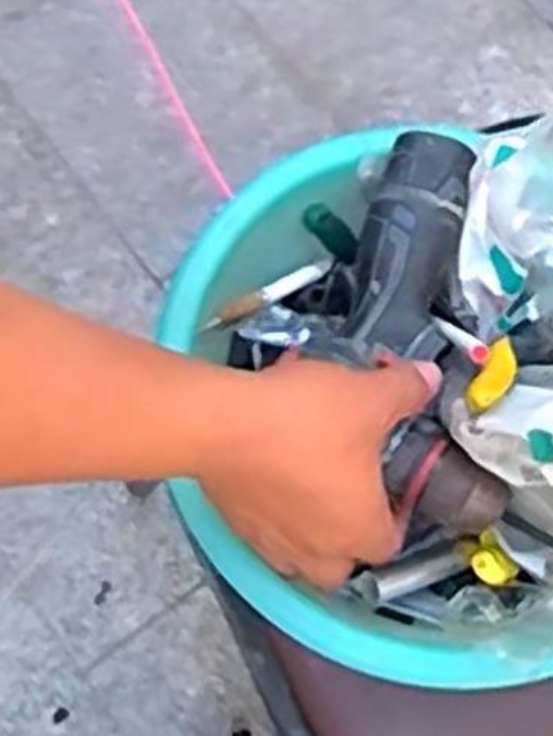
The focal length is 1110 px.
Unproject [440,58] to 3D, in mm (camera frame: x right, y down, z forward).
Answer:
(196, -370, 1313)

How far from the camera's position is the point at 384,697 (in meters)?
0.700

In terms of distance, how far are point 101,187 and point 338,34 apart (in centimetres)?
34.2

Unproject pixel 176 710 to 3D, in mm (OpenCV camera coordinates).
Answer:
(-97, 332, 1105)

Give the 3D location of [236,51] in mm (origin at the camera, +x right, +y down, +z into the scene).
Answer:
(-49, -381, 1317)

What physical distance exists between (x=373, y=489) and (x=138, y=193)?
800 mm

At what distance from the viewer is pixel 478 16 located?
1.348 metres

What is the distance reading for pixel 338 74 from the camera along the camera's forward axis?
4.306 ft

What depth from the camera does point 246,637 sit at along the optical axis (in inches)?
27.32

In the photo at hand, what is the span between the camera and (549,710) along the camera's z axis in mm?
702

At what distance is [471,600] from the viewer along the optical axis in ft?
1.951

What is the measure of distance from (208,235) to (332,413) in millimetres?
183

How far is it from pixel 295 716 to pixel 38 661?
494 mm

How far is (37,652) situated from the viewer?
3.630ft

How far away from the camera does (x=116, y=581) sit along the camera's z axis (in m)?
1.134

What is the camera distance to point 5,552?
44.49 inches

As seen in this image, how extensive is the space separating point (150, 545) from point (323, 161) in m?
0.595

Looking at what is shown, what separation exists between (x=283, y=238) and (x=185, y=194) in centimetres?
60.6
